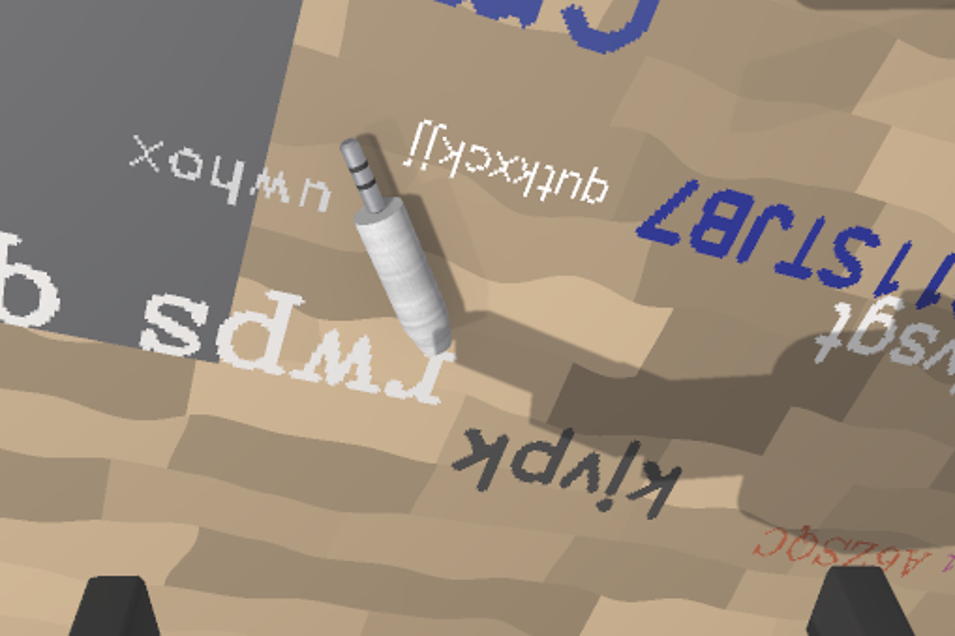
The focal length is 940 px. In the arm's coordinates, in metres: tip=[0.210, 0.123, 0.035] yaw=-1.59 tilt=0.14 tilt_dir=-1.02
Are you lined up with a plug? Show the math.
Plug: pixel (398, 257)
Where the gripper would land: (415, 287)
Offset right in the picture ≈ -0.003 m
Offset up in the picture ≈ 0.006 m
Picture right, in the arm's axes = (cos(yaw), sin(yaw)) = (cos(-1.59), sin(-1.59)) = (-0.019, -1.000)
Picture up, in the arm's axes = (-sin(yaw), cos(yaw)) = (1.000, -0.019)
Move = offset right × picture right + offset up × picture up = -0.003 × (-0.019, -1.000) + 0.006 × (1.000, -0.019) = (0.006, 0.003) m
Target = tip + move = (0.210, 0.123) + (0.006, 0.003) = (0.216, 0.126) m
Length of the move = √(0.006² + 0.003²) = 0.007 m
Lined up (within 0.02 m)? 0.007 < 0.02, so yes
